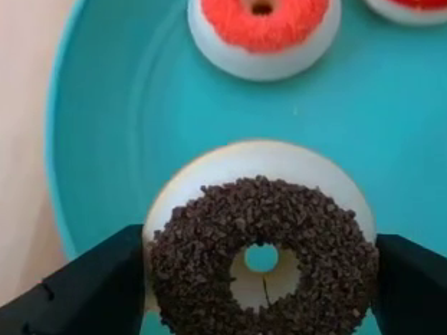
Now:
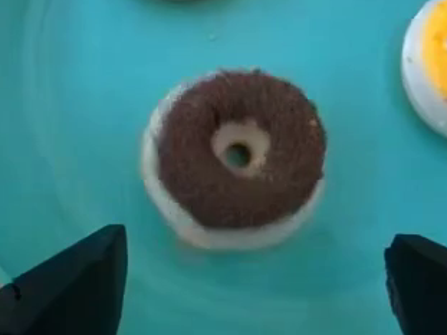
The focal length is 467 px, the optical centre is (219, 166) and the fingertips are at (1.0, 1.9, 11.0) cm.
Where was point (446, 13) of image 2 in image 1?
out of view
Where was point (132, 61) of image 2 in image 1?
[224, 136]
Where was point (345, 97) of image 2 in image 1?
[422, 168]
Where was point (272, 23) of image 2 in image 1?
[350, 99]
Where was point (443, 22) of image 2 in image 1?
out of view
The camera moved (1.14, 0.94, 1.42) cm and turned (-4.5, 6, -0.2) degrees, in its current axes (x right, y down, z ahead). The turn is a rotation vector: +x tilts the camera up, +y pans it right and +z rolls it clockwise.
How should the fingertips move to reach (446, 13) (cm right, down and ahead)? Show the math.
In image 1: out of view, so can't triangulate
Depth by eye ≈ 13.0 cm
Right of the camera = (x − centre x) × depth ÷ focal length = (446 − 219) × 13.0 ÷ 467 = 6.3 cm
Down from the camera = (y − centre y) × depth ÷ focal length = (13 − 166) × 13.0 ÷ 467 = -4.3 cm
Offset = (right, down, depth) − fingertips = (6.3, -4.3, 13.0) − (1.0, 1.9, 11.0) = (5.3, -6.2, 2.0) cm
Would closing now pinch that exact spot? no
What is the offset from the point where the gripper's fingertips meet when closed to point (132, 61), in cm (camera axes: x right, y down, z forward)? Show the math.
In image 1: (224, 136)
Lens distortion: small
Without the rotation = (224, 136) rotated by (4.5, -6, 0.2) degrees = (175, 99)
Parallax in x = 175 − 132 = 43 px
Pixels from centre = 175 − 219 = -44 px
Depth = (focal length × move right − pixels from centre × move ahead) ÷ parallax = (467 × 1.14 − (-44) × 1.42) ÷ 43 = (532.38 − (-62.48)) ÷ 43 = 594.86 ÷ 43 = 13.8 cm
Right of the camera = (x − centre x) × depth ÷ focal length = (132 − 219) × 13.8 ÷ 467 = -2.6 cm
Down from the camera = (y − centre y) × depth ÷ focal length = (61 − 166) × 13.8 ÷ 467 = -3.1 cm
Offset = (right, down, depth) − fingertips = (-2.6, -3.1, 13.8) − (1.0, 1.9, 11.0) = (-3.6, -5.0, 2.8) cm
Would closing now pinch that exact spot? no
